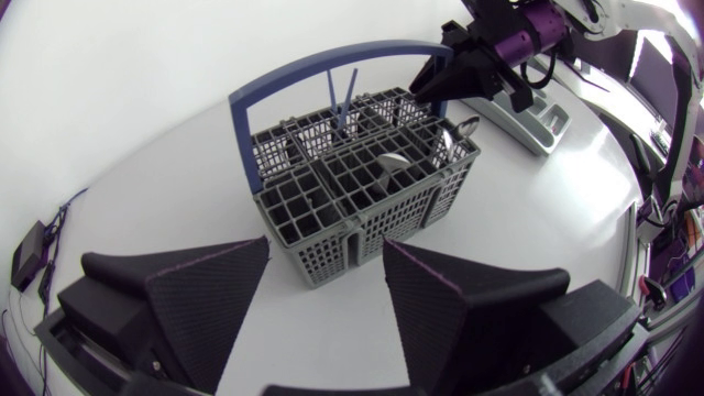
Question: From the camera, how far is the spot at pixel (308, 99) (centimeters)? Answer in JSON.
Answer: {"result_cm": 53}

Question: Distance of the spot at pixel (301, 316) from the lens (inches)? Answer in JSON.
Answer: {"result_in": 10}

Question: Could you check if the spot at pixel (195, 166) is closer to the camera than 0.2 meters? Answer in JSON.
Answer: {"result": false}

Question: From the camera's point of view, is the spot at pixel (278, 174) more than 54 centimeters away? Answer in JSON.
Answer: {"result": false}

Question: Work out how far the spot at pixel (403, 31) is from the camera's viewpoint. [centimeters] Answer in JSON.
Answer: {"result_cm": 78}

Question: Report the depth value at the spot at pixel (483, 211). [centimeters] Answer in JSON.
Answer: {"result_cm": 32}

